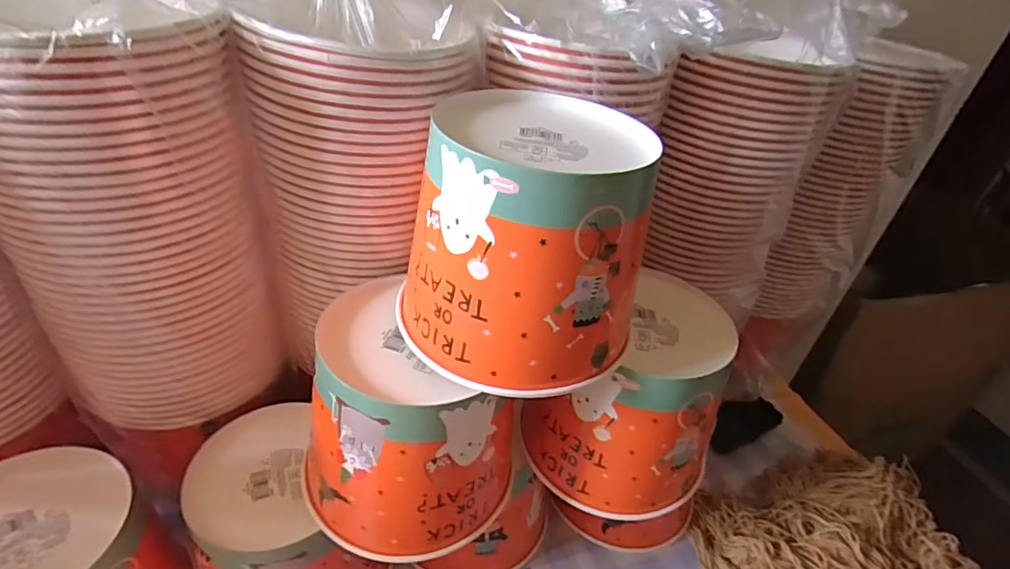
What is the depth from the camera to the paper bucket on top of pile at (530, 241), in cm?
33.6
